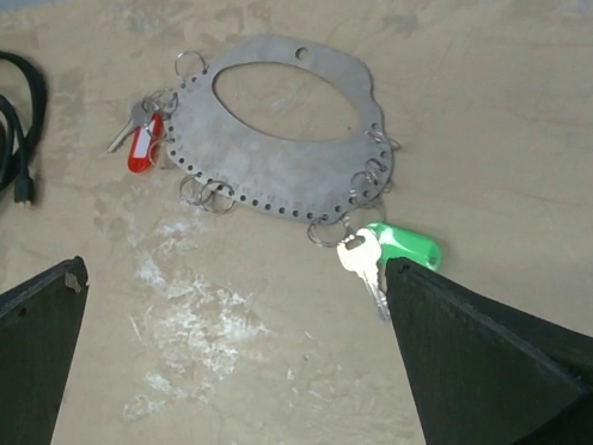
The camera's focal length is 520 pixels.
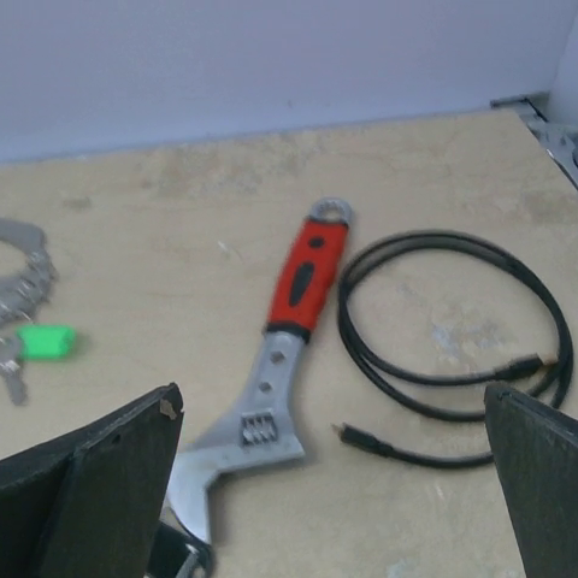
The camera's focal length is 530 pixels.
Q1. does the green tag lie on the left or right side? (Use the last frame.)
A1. left

